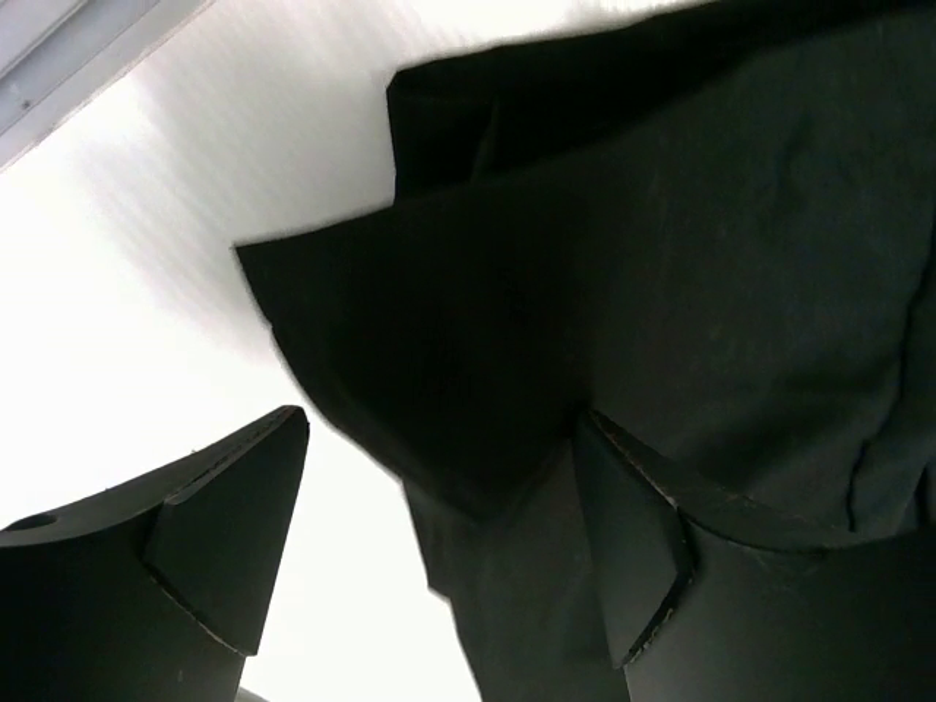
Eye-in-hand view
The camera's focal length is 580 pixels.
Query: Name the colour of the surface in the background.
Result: White
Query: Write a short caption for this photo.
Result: Gripper over folded dark fabric
Query: Should the TCP slide left or right to align with the point @ [382, 337]? Format: JSON
Result: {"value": "left"}
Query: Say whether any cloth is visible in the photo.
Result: Yes
